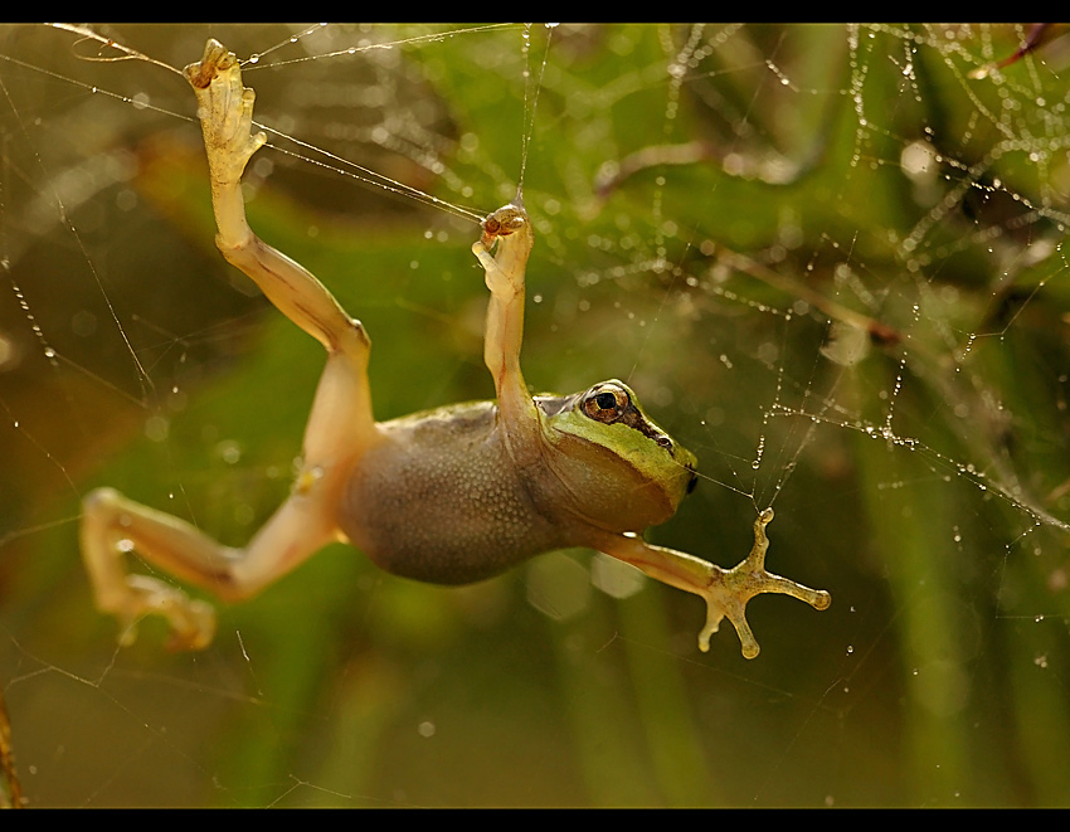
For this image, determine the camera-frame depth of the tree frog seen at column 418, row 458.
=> 15.8 cm
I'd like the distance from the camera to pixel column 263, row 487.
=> 23.5 cm
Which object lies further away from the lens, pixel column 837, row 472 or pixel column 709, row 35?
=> pixel column 709, row 35
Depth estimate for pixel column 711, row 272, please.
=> 20.4 cm
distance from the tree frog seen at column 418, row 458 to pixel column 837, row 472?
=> 5.8 cm
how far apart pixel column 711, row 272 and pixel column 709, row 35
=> 4.5 cm
